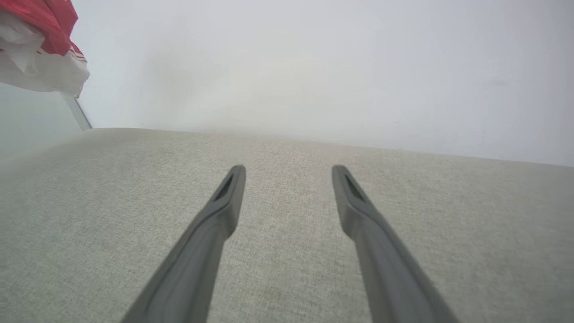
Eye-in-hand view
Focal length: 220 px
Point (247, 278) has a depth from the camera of 162 millimetres.
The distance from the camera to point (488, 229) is 186 millimetres.
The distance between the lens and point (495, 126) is 417 millimetres.
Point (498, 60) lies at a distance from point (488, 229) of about 355 millimetres.
